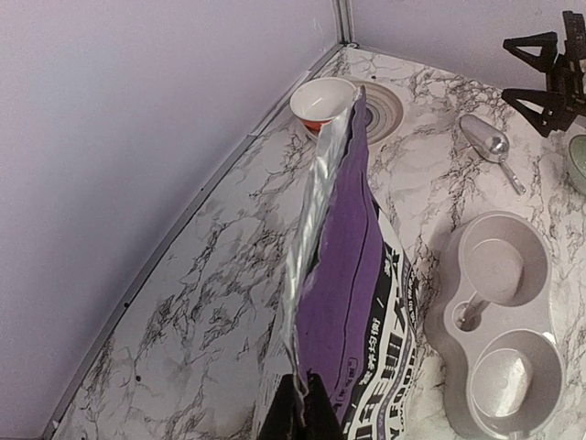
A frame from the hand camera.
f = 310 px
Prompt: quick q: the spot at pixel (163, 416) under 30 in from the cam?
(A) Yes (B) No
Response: (A)

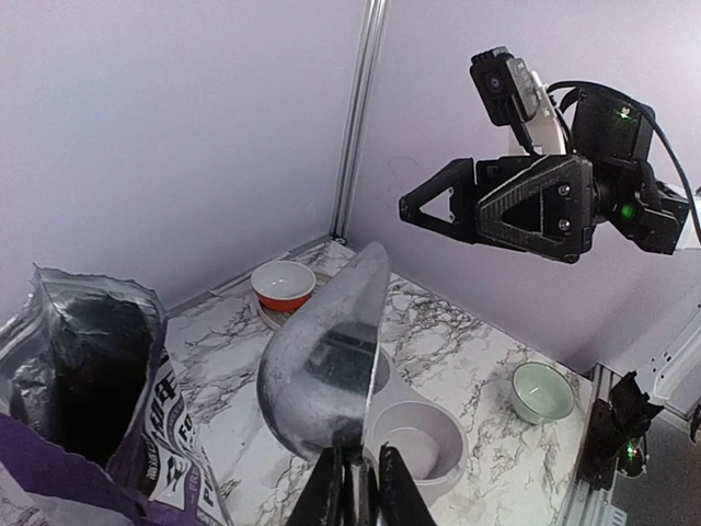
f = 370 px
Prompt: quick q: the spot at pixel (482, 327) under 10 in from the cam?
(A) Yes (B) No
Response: (B)

